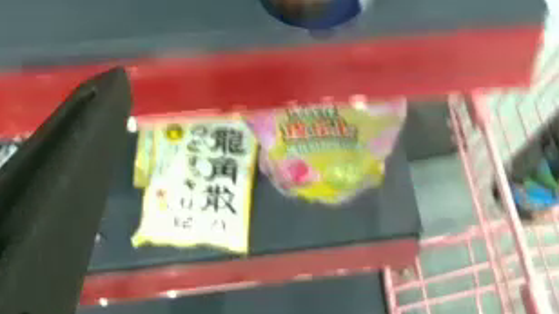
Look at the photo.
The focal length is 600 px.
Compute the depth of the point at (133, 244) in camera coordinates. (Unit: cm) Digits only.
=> 69.5
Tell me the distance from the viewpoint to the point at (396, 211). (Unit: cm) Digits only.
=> 69.6
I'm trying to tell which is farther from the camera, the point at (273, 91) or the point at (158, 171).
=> point at (158, 171)
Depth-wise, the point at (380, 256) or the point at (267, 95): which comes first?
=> point at (267, 95)
